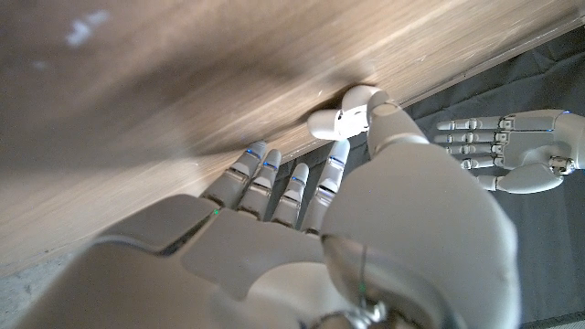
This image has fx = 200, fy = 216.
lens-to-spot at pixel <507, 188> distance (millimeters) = 331
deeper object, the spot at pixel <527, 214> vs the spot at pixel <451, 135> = spot at pixel <527, 214>
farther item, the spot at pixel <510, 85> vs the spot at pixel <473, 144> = spot at pixel <510, 85>
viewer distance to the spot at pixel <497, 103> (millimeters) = 610
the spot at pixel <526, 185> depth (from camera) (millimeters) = 313
